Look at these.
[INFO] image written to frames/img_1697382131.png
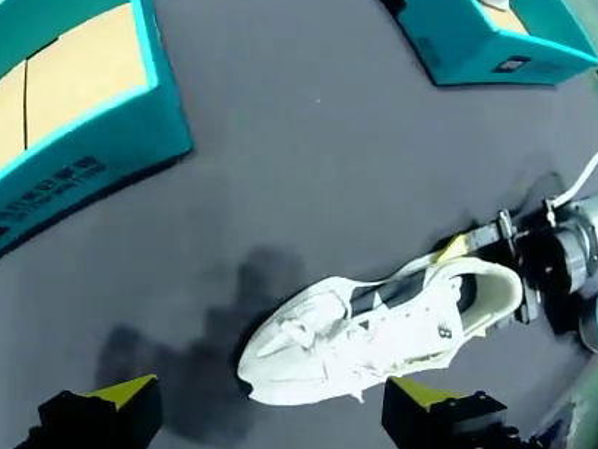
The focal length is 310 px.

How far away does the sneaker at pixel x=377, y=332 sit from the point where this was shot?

24.8 centimetres

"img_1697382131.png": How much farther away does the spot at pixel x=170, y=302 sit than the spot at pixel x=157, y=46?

10.1 centimetres

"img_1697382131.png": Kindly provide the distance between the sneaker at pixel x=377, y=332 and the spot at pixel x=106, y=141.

27.9 centimetres

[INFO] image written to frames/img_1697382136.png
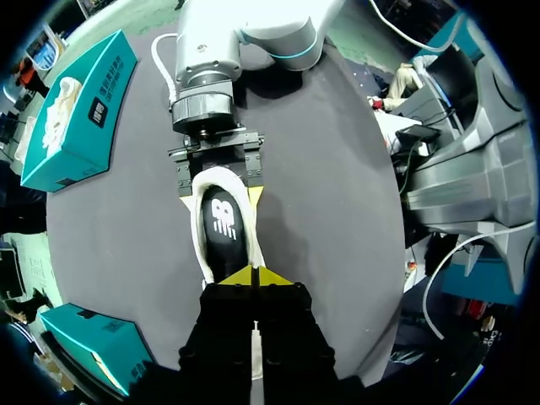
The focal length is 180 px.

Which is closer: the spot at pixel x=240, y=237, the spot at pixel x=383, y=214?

the spot at pixel x=240, y=237

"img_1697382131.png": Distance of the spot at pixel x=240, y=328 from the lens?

30.9 centimetres

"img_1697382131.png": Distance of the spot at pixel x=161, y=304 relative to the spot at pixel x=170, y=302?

1.1 centimetres

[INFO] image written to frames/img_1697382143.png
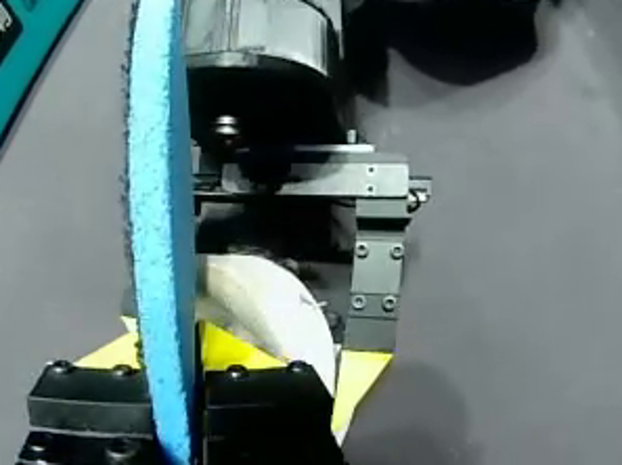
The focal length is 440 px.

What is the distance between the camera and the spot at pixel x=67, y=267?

25.1 centimetres

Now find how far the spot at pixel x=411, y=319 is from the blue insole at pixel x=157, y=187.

18.9 centimetres

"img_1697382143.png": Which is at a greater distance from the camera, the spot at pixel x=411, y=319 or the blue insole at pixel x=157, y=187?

the spot at pixel x=411, y=319

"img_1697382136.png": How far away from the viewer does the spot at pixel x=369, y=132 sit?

33.9 centimetres

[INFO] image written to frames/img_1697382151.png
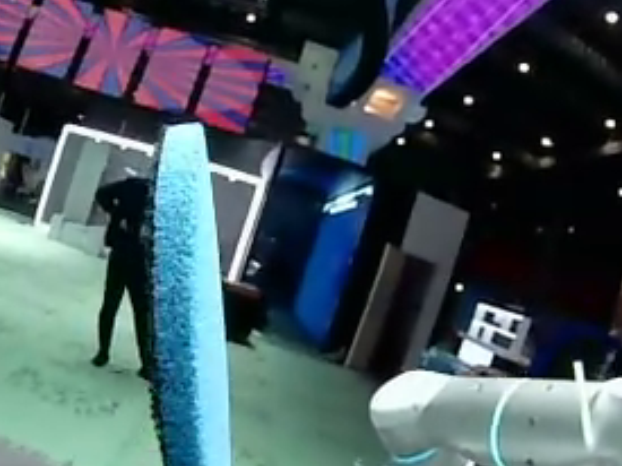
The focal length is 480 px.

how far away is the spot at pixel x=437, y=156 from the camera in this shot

679.8 centimetres

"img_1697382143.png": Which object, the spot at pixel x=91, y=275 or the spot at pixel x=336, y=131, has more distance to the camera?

the spot at pixel x=91, y=275

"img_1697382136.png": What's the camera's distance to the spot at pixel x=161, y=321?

24.5 centimetres

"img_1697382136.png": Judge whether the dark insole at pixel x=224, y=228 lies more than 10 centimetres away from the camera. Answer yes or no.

yes

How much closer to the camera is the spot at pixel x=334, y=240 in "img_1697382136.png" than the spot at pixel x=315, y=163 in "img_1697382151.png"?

642.7 centimetres

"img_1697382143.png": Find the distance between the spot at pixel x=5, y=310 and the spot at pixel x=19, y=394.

6.0 centimetres

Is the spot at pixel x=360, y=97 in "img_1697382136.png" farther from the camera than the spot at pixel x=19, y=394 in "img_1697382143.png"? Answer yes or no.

yes

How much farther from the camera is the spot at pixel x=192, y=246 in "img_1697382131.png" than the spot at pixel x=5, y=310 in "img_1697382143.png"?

7.3 centimetres

